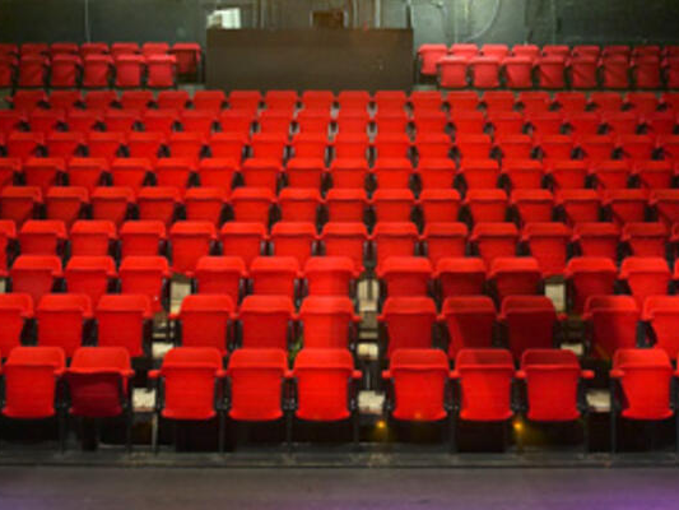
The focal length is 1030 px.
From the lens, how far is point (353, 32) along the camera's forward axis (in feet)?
28.1

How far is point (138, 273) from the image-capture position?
4.73m

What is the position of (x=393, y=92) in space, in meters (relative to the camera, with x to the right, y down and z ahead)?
(0.42, -1.27, 8.05)

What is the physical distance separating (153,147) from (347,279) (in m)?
2.37

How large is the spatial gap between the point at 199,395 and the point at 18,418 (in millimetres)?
784

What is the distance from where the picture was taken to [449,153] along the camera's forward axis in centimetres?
664

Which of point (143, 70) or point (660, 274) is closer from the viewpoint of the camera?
point (660, 274)

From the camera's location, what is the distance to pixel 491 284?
15.5 feet

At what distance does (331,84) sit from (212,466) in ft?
17.2

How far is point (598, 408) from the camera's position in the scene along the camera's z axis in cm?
405

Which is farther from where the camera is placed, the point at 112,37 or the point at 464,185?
the point at 112,37

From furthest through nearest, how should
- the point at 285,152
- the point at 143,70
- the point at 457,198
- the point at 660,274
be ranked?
1. the point at 143,70
2. the point at 285,152
3. the point at 457,198
4. the point at 660,274

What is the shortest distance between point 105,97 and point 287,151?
6.34 feet

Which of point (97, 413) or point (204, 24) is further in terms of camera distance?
point (204, 24)

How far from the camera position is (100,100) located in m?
7.84

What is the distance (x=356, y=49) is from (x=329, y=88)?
40 centimetres

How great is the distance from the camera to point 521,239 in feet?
17.1

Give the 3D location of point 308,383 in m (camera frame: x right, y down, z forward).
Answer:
(-0.12, 0.49, 3.97)

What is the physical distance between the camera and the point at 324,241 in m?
5.23

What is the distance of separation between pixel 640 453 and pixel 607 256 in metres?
1.32

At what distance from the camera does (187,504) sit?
3359 millimetres

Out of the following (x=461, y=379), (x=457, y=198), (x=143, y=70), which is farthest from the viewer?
(x=143, y=70)

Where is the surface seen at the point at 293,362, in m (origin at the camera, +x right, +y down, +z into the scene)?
(-0.19, 0.44, 4.21)
